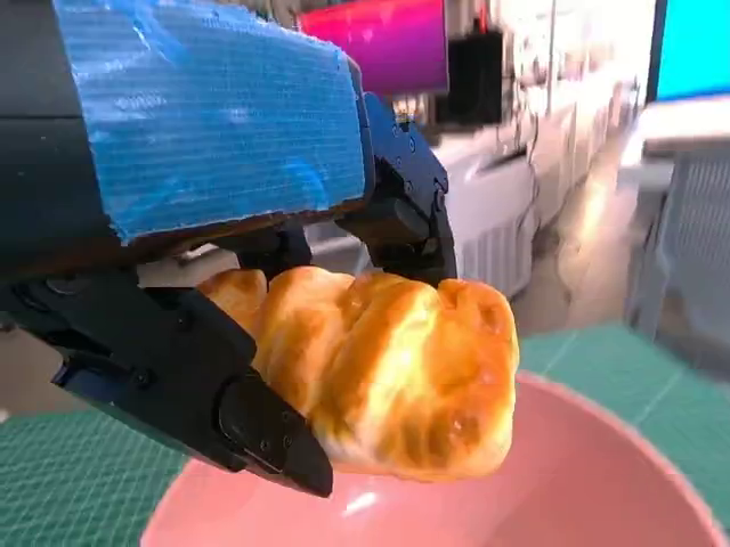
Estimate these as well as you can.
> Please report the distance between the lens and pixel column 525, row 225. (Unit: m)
1.629 meters
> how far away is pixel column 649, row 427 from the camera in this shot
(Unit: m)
0.314 meters
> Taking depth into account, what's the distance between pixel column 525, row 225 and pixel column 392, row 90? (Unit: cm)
68.5 centimeters
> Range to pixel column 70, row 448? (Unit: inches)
14.0 inches
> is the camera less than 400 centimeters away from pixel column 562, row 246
Yes
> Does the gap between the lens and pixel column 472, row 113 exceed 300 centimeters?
No
